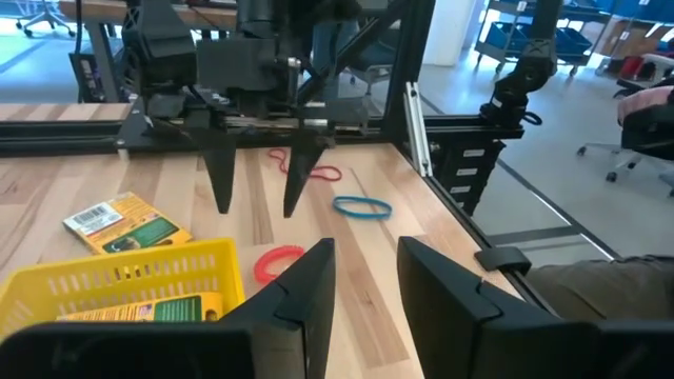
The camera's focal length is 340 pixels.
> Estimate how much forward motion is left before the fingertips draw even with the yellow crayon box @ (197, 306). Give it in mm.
Approximately 123 millimeters.
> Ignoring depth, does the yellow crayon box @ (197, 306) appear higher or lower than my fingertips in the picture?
The yellow crayon box @ (197, 306) is lower in the picture.
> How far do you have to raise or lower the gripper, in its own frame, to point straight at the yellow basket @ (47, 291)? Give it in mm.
Go 98 millimeters down.
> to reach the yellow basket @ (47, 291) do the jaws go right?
no
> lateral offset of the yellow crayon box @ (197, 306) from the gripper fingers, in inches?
That's 4.8 inches left.
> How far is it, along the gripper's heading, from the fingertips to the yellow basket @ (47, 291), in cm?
11.2 centimeters from the fingertips.
